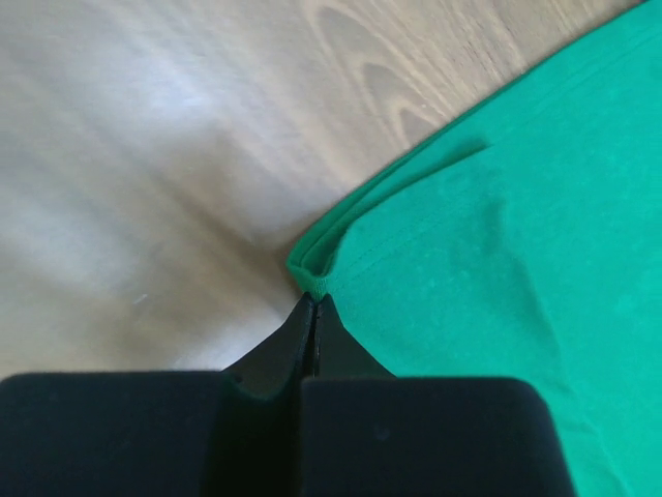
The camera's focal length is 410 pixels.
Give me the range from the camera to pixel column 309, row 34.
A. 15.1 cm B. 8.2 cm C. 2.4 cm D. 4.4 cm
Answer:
A. 15.1 cm
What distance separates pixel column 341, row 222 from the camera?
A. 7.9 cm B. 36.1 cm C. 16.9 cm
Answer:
C. 16.9 cm
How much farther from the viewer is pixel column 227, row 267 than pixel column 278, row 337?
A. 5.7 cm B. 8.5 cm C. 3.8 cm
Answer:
A. 5.7 cm
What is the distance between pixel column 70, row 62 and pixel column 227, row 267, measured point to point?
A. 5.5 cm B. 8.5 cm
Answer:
B. 8.5 cm
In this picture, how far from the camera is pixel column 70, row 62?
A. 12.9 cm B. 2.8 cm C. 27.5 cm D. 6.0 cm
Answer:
A. 12.9 cm
